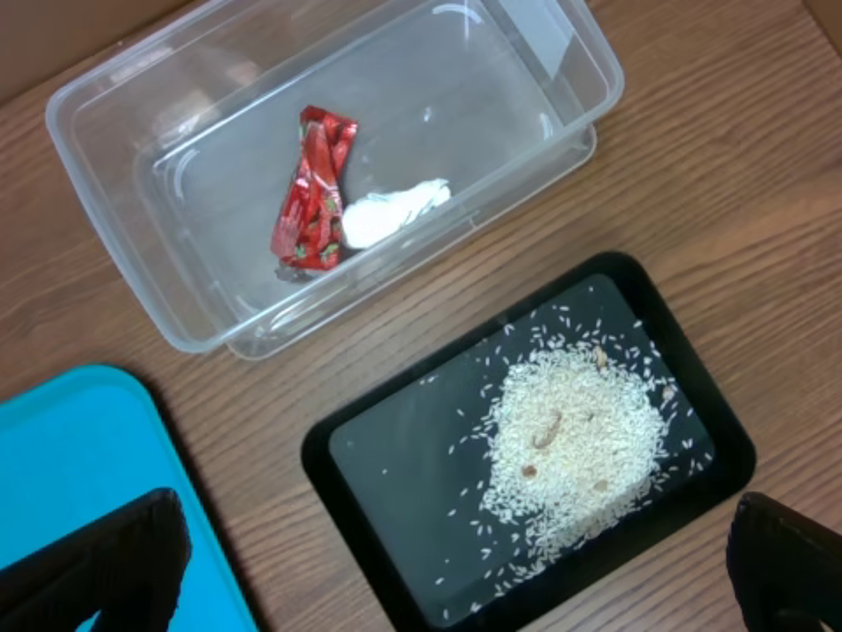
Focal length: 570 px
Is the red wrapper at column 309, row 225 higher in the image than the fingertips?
Yes.
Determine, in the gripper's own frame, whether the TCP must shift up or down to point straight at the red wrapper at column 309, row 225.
Down.
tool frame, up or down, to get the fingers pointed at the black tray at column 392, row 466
Down.
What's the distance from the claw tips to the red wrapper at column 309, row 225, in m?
0.34 m.
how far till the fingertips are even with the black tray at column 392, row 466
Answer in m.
0.26 m.
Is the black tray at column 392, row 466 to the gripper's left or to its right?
Left.
